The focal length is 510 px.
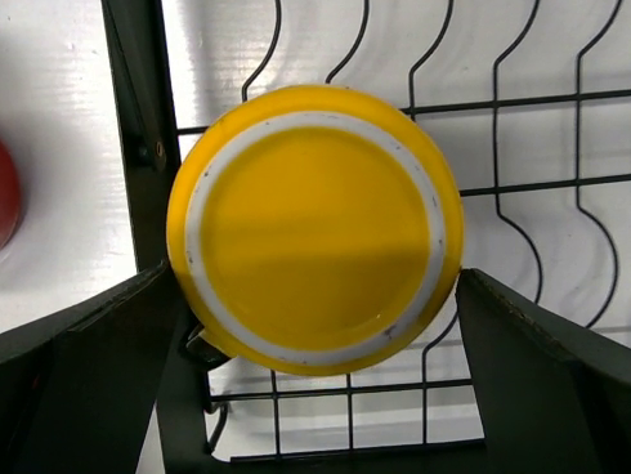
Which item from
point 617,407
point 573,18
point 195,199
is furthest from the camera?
point 573,18

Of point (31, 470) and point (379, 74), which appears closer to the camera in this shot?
point (31, 470)

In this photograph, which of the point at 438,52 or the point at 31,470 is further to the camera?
the point at 438,52

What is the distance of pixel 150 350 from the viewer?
13.0cm

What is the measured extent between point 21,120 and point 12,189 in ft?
0.11

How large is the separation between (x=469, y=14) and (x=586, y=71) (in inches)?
2.43

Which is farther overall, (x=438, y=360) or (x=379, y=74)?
(x=438, y=360)

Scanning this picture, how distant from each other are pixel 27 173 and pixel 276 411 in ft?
0.57

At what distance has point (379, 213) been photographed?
13.5cm

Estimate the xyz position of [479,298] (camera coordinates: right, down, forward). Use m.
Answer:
(0.042, 0.016, 0.127)

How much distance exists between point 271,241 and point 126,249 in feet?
0.48

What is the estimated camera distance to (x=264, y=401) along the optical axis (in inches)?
10.76

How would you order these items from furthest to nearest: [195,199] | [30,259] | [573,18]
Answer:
1. [30,259]
2. [573,18]
3. [195,199]

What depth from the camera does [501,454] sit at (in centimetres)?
11.1

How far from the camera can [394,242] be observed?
5.37 inches

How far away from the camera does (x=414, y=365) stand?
26.4 centimetres

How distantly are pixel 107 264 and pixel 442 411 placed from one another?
0.19 metres

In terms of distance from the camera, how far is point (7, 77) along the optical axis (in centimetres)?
24.1

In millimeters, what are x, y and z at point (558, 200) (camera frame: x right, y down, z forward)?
(120, -18, 242)

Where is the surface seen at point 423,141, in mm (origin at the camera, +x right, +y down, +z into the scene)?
(28, -25, 131)

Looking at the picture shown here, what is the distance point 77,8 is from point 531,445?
250 mm

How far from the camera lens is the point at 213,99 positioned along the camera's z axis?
23.9 centimetres

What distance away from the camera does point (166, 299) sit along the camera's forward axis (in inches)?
5.58
